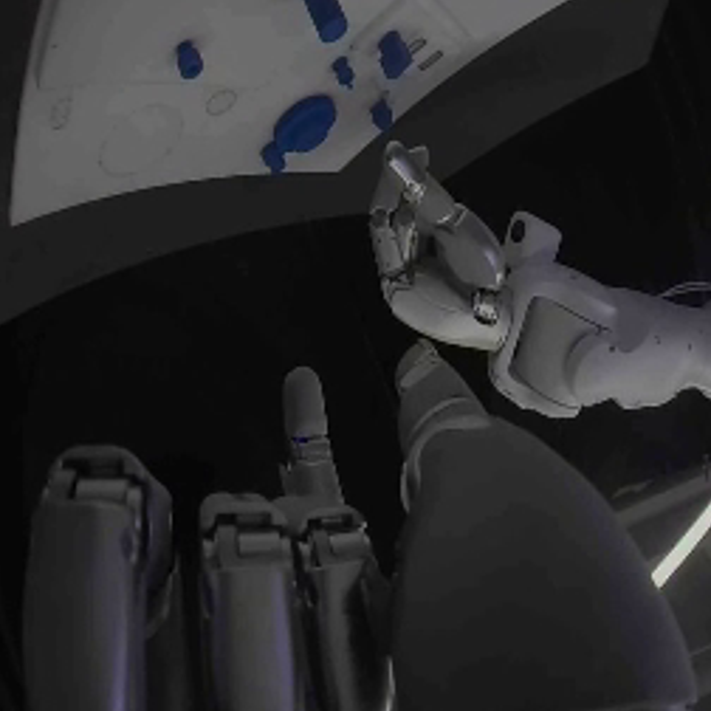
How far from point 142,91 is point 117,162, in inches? ~2.2 in
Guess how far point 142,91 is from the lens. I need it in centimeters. ~18.3 cm
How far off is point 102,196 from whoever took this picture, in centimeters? ~24.2 cm
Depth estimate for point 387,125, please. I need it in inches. ~14.1 in
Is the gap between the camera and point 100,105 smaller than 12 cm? No
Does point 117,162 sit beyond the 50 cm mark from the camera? No
